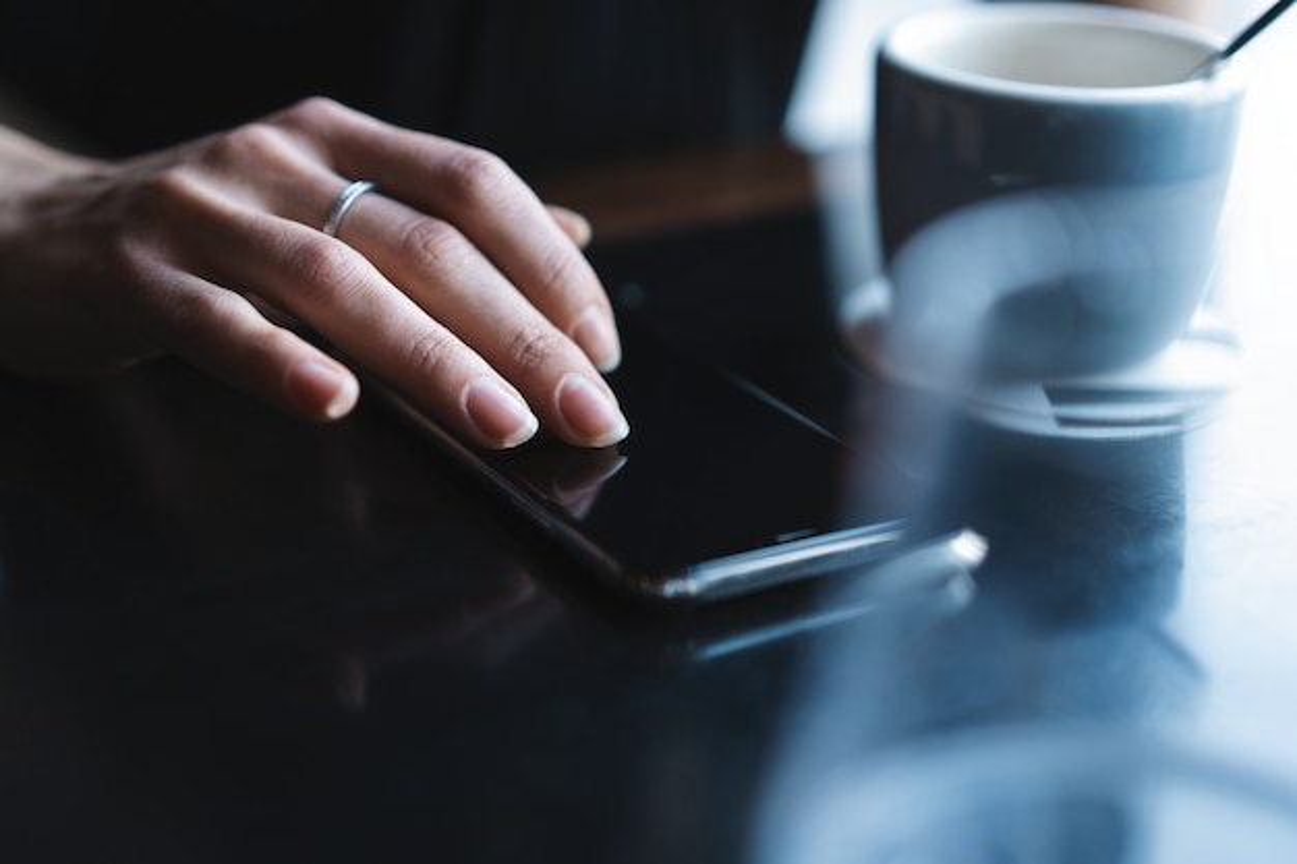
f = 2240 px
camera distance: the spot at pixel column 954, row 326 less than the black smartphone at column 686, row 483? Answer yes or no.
no
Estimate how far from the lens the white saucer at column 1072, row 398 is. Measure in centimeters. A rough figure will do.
Depth: 59 cm.
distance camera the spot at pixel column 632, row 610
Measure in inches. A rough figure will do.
20 in or so.
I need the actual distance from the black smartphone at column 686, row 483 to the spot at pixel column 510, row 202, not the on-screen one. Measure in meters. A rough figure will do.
Straight line: 0.11 m.
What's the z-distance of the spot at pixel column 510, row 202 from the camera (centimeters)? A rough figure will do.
60 cm, roughly.
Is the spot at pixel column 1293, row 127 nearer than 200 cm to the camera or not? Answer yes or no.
yes
